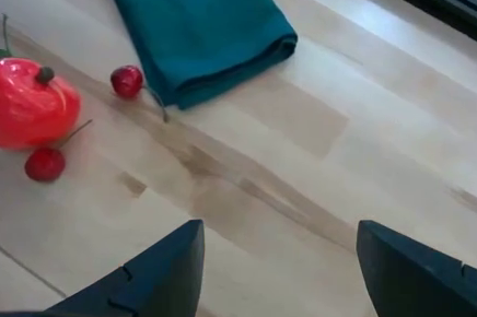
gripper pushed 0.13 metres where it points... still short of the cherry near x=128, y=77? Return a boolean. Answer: True
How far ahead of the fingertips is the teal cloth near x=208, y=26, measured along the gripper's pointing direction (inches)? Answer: 8.4 inches
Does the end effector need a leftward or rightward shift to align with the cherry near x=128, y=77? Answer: Left
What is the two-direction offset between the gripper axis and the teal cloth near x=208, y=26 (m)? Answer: 0.050 metres left, then 0.067 metres up
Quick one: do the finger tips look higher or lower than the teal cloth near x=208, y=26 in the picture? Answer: Lower
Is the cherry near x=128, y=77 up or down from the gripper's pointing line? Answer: Up
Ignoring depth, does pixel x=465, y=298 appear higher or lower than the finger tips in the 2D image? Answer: Lower
